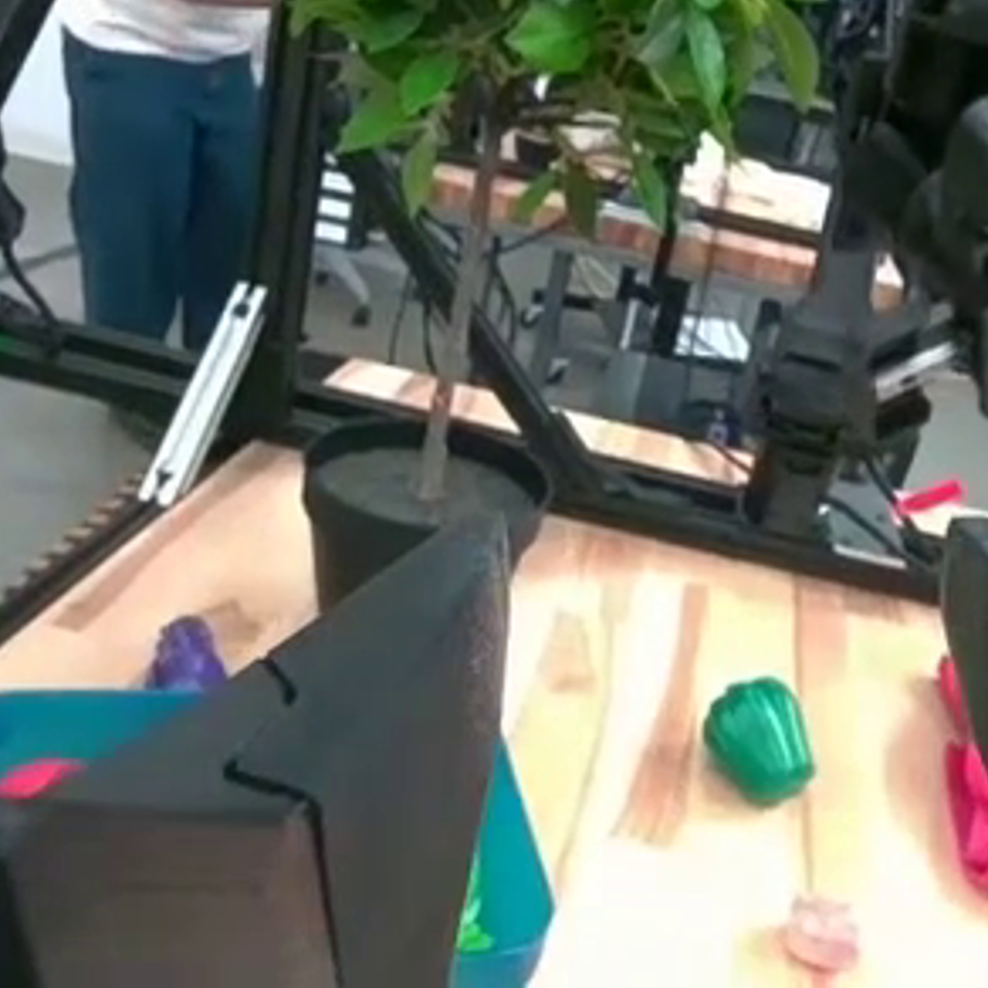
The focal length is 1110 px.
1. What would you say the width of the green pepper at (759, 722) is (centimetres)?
about 4.3 centimeters
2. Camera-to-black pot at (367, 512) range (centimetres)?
about 48.8 centimeters
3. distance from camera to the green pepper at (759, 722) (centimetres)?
about 50.4 centimeters
